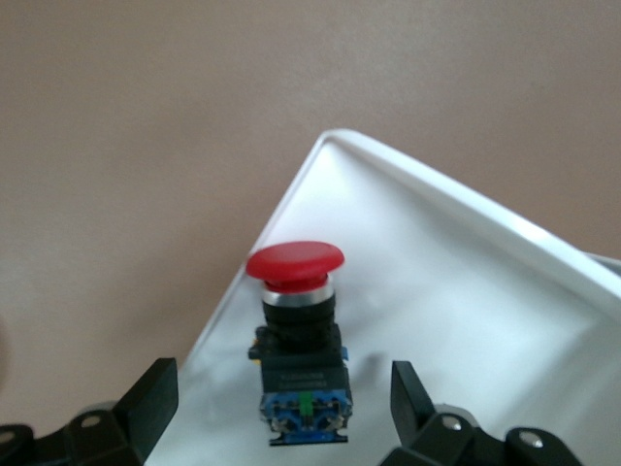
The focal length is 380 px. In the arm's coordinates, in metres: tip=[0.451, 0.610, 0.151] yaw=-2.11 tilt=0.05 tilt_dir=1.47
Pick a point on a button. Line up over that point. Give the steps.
Button: at (299, 340)
Spot straight below the gripper: (288, 371)
Error right in the picture ~ 0.006 m
Error up in the picture ~ 0.020 m
Picture right, in the arm's axes = (cos(yaw), sin(yaw)) = (cos(-2.11), sin(-2.11)) = (-0.513, -0.858)
Picture up, in the arm's axes = (-sin(yaw), cos(yaw)) = (0.858, -0.513)
Move = error right * picture right + error up * picture up = 0.006 * (-0.513, -0.858) + 0.020 * (0.858, -0.513) = (0.014, -0.015) m
Goal = tip + move = (0.451, 0.610) + (0.014, -0.015) = (0.465, 0.595) m
Distance to move = sqrt(0.014**2 + (-0.015)**2) = 0.021 m
Already lined up (within 0.02 m)? 0.021 >= 0.02, so no
